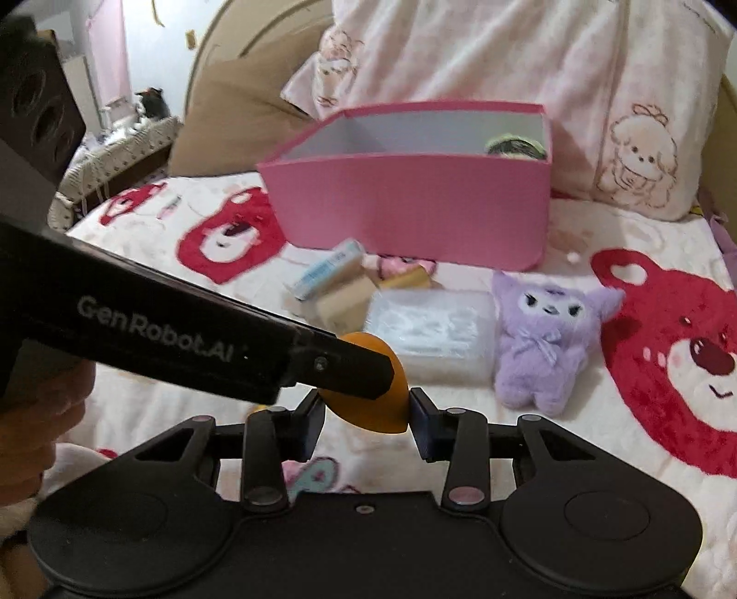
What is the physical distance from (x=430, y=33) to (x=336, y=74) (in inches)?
6.44

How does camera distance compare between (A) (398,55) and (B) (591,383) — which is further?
(A) (398,55)

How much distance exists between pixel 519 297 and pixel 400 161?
0.449 feet

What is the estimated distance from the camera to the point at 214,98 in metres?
0.64

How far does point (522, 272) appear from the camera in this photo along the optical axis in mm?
288

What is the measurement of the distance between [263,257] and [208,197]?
0.31 metres

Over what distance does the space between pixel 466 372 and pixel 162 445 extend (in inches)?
7.37

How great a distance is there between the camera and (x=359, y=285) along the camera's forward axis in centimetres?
28.3

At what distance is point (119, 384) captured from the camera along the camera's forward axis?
27.1 cm

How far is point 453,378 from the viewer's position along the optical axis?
22.8 cm

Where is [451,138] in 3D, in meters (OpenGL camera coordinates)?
(0.111, 0.244, -0.396)

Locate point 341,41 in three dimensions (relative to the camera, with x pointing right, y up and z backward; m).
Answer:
(-0.035, 0.439, -0.408)

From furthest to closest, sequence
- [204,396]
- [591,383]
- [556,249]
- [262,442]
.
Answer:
[556,249] > [204,396] > [591,383] > [262,442]

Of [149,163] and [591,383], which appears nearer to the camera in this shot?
[591,383]

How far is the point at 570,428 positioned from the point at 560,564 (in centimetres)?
17.1

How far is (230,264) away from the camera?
39.5 centimetres

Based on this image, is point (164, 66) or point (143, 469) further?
point (164, 66)

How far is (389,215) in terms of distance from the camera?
0.990 feet

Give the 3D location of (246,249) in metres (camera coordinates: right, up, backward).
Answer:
(-0.145, 0.098, -0.413)

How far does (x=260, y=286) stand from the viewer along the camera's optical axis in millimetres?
349

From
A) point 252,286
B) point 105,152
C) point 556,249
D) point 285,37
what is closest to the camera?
point 556,249

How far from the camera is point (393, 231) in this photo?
12.32 inches

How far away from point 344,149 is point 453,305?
319 mm
